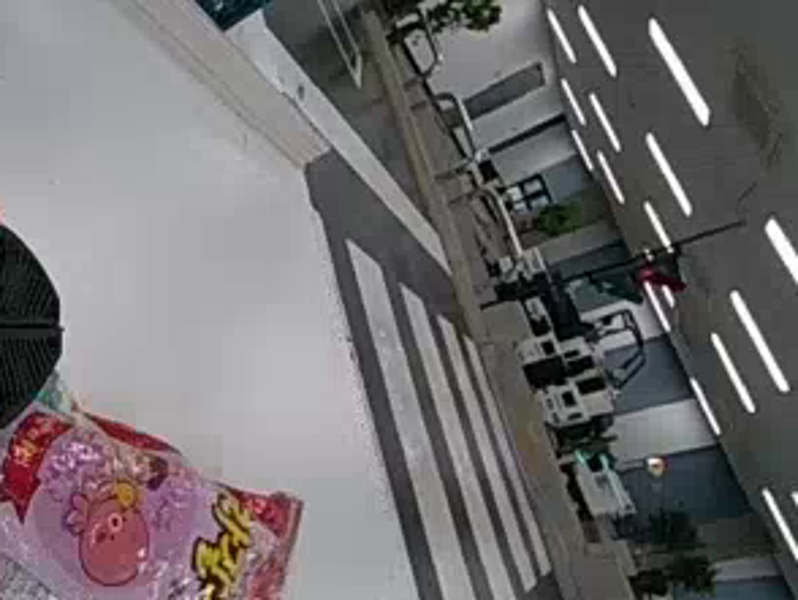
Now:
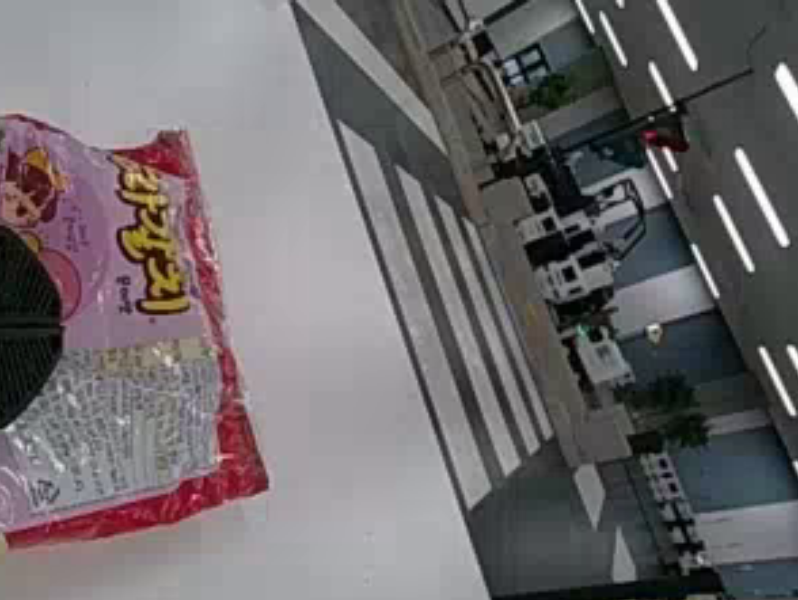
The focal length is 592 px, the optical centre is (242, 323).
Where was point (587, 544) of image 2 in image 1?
out of view
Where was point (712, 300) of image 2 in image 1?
[713, 436]
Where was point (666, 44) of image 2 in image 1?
[661, 190]
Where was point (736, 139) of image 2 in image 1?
[732, 283]
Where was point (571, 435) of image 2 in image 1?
[569, 572]
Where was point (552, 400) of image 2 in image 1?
[550, 531]
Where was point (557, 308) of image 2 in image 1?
[556, 432]
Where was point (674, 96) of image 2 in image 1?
[670, 238]
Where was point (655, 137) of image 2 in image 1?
[653, 274]
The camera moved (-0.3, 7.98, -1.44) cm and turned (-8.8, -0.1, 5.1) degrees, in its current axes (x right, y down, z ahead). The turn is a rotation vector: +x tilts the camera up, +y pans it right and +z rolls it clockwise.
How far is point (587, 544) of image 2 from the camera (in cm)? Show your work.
Match in image 1: out of view, so can't triangulate
Depth by eye ≈ 513.6 cm
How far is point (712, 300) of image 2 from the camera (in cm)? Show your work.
Match in image 1: (713, 436)
Lens distortion: small
Without the rotation = (713, 436) rotated by (8.8, 0.1, -5.1) degrees = (713, 302)
Disparity in y = 302 - 300 = 2 px, too small to triangulate
Depth by eye ≈ 1249.4 cm
